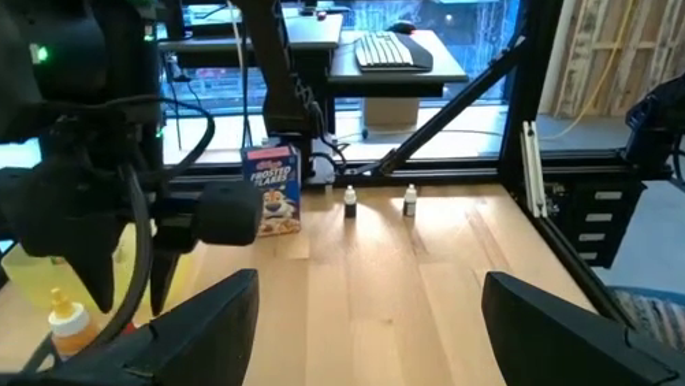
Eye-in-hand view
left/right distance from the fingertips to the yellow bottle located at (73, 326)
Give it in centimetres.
Roughly 22.3 cm left for the yellow bottle located at (73, 326).

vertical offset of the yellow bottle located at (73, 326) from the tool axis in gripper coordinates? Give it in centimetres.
For the arm to point straight at the yellow bottle located at (73, 326), its up/down shift in gripper coordinates is 15.9 cm down.

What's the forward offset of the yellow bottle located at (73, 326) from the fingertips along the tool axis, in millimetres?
214 mm.

